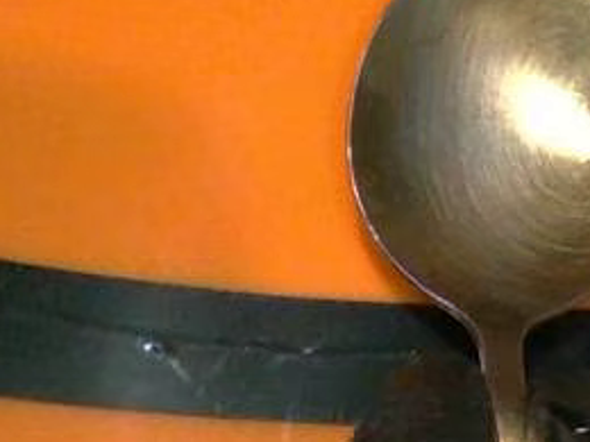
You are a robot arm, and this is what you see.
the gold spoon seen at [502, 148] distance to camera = 111 mm.
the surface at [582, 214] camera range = 110 mm.
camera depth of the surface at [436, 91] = 115 mm.
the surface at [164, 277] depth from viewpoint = 115 mm.
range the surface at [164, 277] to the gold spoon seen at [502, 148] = 44 mm.
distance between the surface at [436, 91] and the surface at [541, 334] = 33 mm.
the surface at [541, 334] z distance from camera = 112 mm.
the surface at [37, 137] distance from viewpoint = 121 mm.
